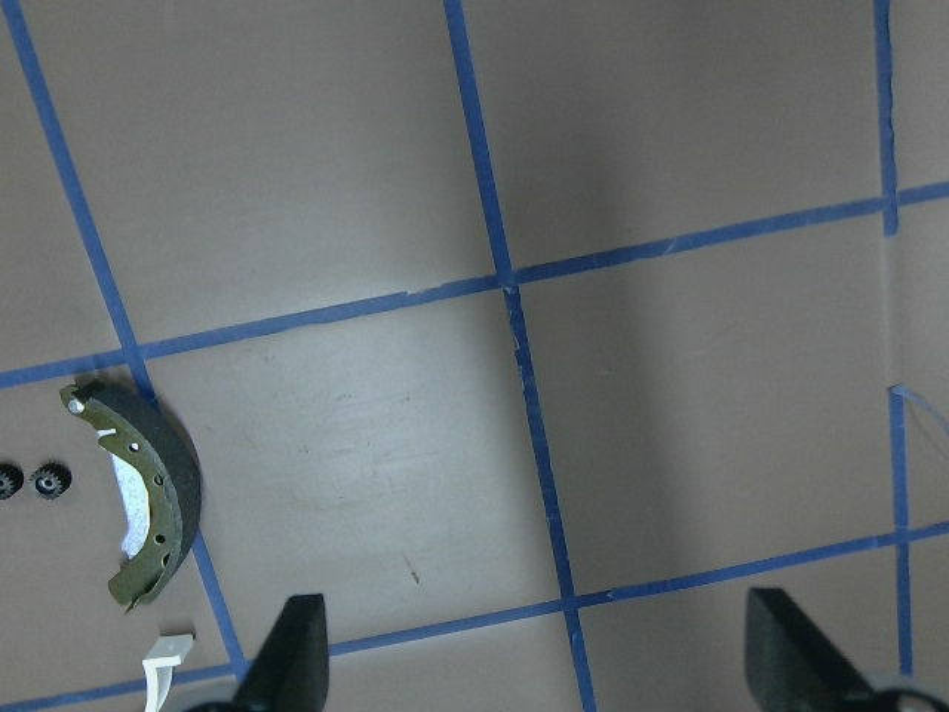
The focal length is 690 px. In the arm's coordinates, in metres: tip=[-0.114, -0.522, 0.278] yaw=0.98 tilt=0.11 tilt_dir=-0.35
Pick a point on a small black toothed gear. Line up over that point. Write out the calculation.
Small black toothed gear: at (51, 481)
Spot straight below the gripper: (488, 349)
Error right in the picture ≈ -0.287 m
Error up in the picture ≈ -0.079 m
Picture right, in the arm's axes = (cos(yaw), sin(yaw)) = (cos(0.98), sin(0.98)) = (0.557, 0.830)
Picture up, in the arm's axes = (-sin(yaw), cos(yaw)) = (-0.830, 0.557)
Move = error right × picture right + error up × picture up = -0.287 × (0.557, 0.830) + (-0.079) × (-0.830, 0.557) = (-0.094, -0.282) m
Target = tip + move = (-0.114, -0.522) + (-0.094, -0.282) = (-0.208, -0.804) m
Length of the move = √((-0.094)² + (-0.282)²) = 0.297 m
Lined up to begin with (within 0.02 m)? 0.297 ≥ 0.02, so no
